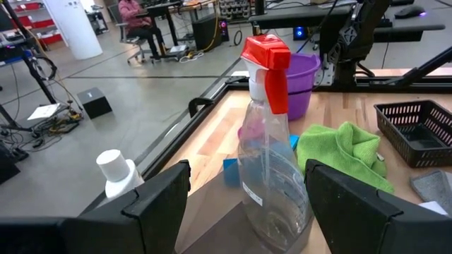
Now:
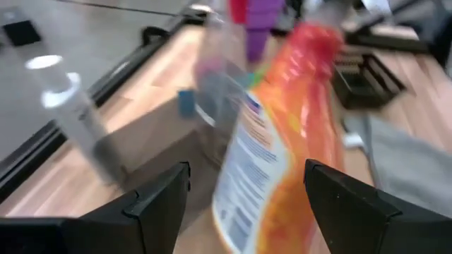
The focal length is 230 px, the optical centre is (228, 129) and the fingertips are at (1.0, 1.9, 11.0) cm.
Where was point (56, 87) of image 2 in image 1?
[116, 178]
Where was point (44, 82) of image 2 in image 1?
[107, 175]
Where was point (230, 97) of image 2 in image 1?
[276, 169]
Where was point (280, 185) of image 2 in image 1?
out of view
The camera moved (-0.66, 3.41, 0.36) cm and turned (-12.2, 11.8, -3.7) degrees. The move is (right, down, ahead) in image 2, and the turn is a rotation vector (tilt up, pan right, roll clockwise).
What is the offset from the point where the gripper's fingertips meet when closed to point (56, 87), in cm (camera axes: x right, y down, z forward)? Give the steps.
Same point in image 1: (116, 178)
Lens distortion: small
Corrected for the turn = (116, 178) rotated by (12.2, -11.8, 3.7) degrees = (51, 122)
Shift in y = 122 - 87 = 35 px
Pixels from centre = 122 - 129 = -7 px
Depth = (focal length · move down - pixels from centre · move ahead) / shift = (230 · 3.41 - (-7) · 0.36) / 35 = (784.3 - (-2.52)) / 35 = 786.82 / 35 = 22.5 cm
Right of the camera ≈ -17.0 cm
Down from the camera ≈ -4.1 cm
Offset = (right, down, depth) - fingertips = (-17.0, -4.1, 22.5) - (1.0, 1.9, 11.0) = (-18.0, -6.0, 11.5) cm
Would the fingertips close on that exact spot? no
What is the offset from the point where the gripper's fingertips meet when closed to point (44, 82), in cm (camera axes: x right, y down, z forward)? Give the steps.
Same point in image 1: (107, 175)
Lens distortion: small
Corrected for the turn = (107, 175) rotated by (12.2, -11.8, 3.7) degrees = (39, 118)
Shift in y = 118 - 82 = 36 px
Pixels from centre = 118 - 129 = -11 px
Depth = (focal length · move down - pixels from centre · move ahead) / shift = (230 · 3.41 - (-11) · 0.36) / 36 = (784.3 - (-3.96)) / 36 = 788.26 / 36 = 21.9 cm
Right of the camera ≈ -17.8 cm
Down from the camera ≈ -4.5 cm
Offset = (right, down, depth) - fingertips = (-17.8, -4.5, 21.9) - (1.0, 1.9, 11.0) = (-18.8, -6.4, 10.9) cm
Would the fingertips close on that exact spot? no
